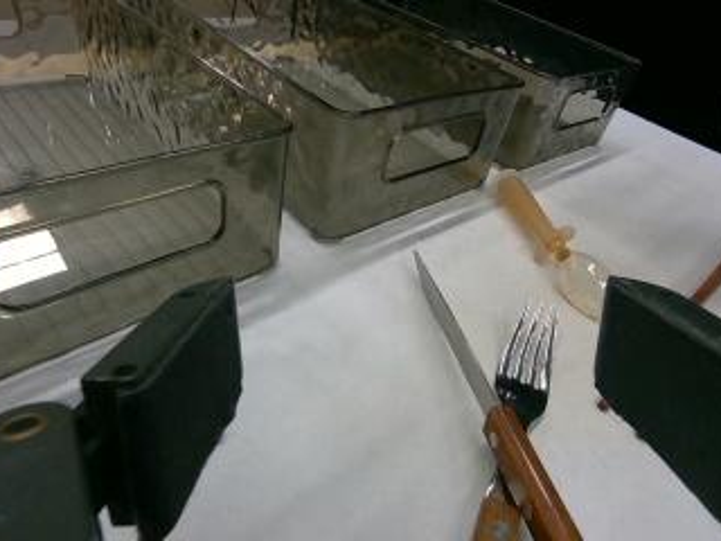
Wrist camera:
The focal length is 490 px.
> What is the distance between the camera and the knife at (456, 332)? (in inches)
Its depth is about 8.7 inches.
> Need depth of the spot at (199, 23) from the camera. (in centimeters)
Approximately 28.7 centimeters.
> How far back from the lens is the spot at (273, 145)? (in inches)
That's 7.8 inches.
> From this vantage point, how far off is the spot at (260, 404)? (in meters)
Its depth is about 0.188 meters.
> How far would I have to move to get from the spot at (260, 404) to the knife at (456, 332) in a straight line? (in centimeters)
Just about 9.2 centimeters.
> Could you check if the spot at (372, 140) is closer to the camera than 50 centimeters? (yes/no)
yes
